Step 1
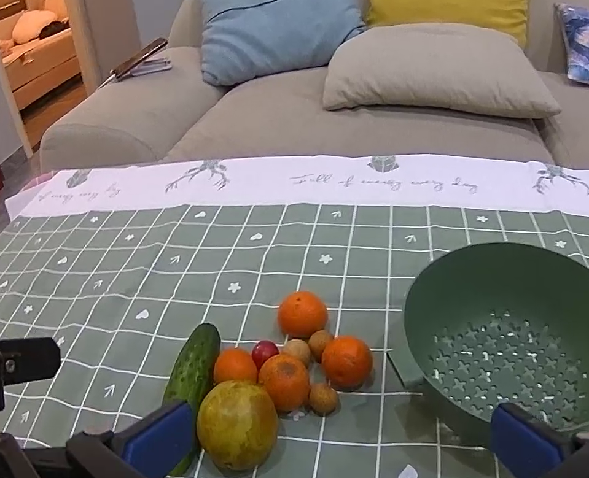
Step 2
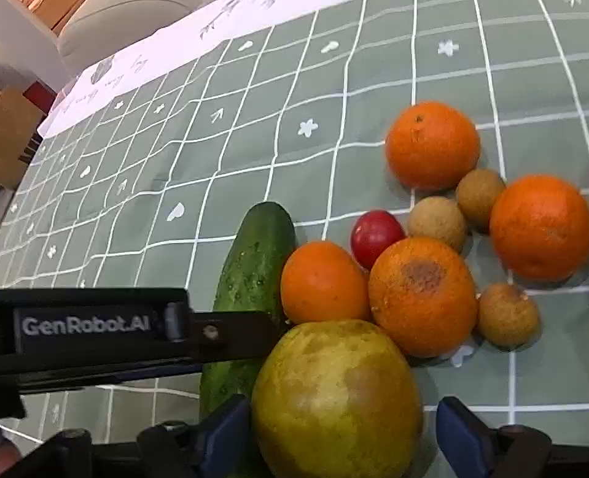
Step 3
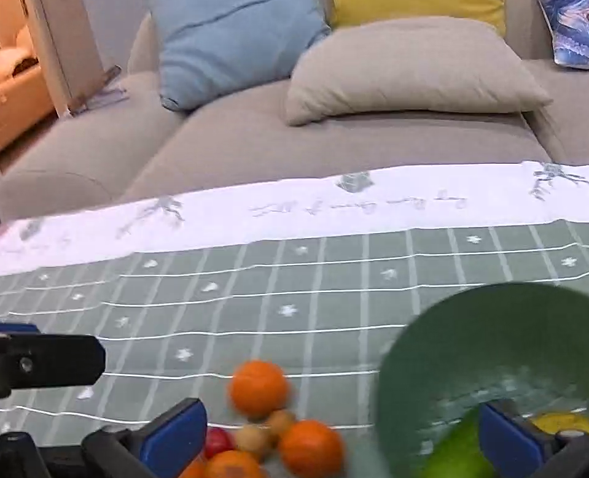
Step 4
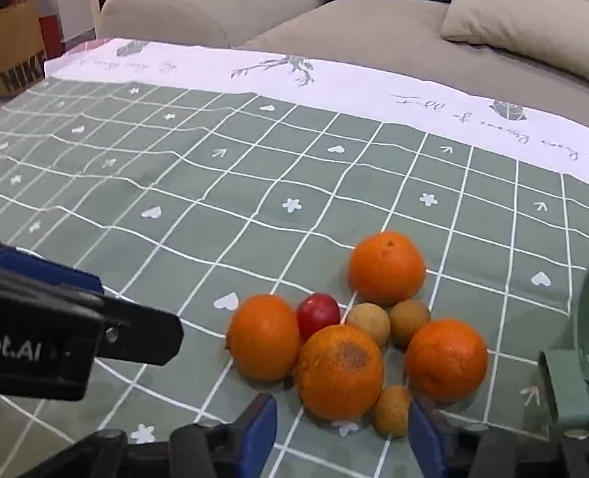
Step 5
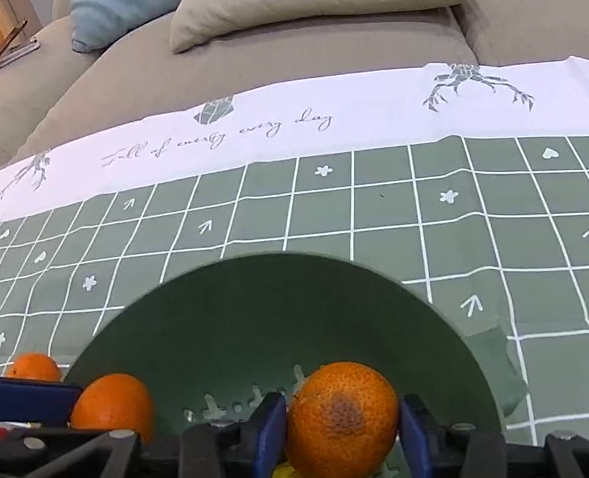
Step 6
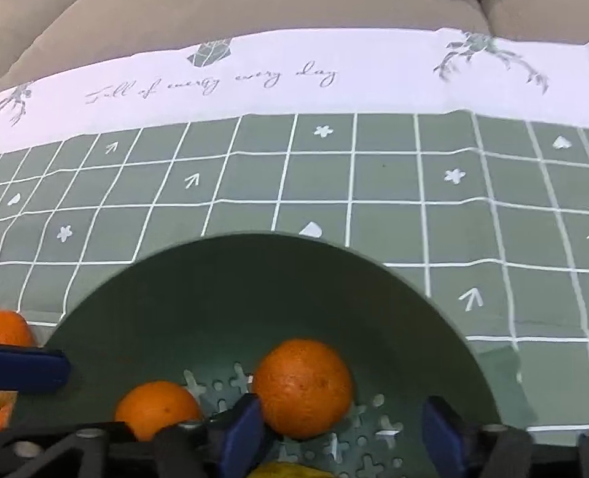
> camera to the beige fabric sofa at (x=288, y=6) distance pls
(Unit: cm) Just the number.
50.1
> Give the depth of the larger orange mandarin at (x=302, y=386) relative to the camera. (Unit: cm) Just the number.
18.9
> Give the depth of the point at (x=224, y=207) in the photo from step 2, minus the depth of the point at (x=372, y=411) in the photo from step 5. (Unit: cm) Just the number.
17.6
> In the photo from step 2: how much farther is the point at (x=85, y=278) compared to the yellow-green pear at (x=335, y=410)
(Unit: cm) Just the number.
21.7
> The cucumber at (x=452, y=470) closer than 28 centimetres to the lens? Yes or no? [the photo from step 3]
Yes
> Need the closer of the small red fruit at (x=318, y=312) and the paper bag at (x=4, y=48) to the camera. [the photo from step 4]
small red fruit
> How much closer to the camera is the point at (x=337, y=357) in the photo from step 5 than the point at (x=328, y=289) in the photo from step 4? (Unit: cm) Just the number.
7.0
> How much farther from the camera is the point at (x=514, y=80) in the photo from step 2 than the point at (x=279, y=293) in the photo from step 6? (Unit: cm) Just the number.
3.3
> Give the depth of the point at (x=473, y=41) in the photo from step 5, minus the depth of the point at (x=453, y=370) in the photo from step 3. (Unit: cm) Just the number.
22.2
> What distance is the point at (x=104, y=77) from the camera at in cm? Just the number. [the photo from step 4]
59.0
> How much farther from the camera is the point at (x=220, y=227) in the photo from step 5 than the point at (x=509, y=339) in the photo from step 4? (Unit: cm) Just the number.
10.2
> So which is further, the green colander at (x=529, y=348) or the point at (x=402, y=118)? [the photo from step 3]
point at (x=402, y=118)
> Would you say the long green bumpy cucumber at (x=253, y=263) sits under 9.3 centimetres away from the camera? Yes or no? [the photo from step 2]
No
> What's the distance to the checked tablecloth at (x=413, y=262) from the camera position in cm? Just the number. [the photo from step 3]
45.7
